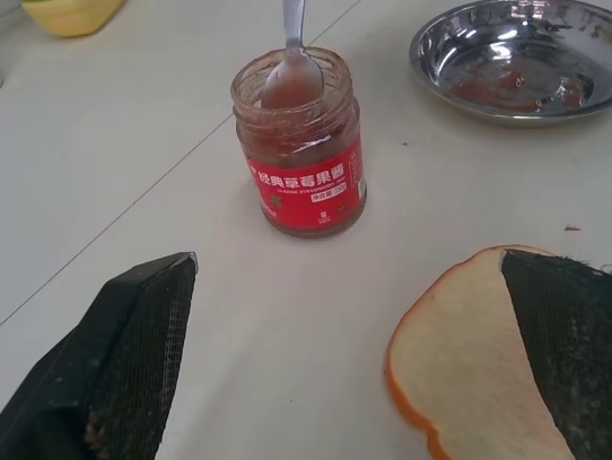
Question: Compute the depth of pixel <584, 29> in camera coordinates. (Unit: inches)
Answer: 11.5

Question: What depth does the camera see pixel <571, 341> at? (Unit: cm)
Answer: 7.6

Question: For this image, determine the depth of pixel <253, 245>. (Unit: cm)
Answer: 24.7

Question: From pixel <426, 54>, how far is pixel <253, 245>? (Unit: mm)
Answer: 181

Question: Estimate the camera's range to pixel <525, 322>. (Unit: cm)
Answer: 9.3

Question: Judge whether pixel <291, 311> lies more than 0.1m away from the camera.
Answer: Yes

